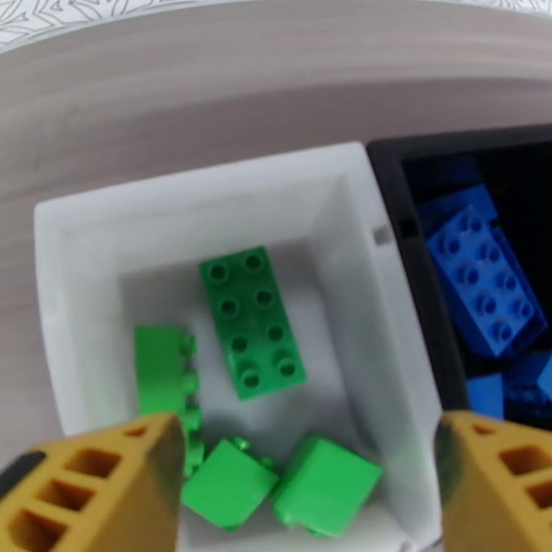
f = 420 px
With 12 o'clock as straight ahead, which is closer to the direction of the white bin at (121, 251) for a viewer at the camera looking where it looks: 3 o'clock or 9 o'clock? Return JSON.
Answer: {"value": "9 o'clock"}
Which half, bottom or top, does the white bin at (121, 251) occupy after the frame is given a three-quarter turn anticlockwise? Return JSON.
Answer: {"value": "top"}
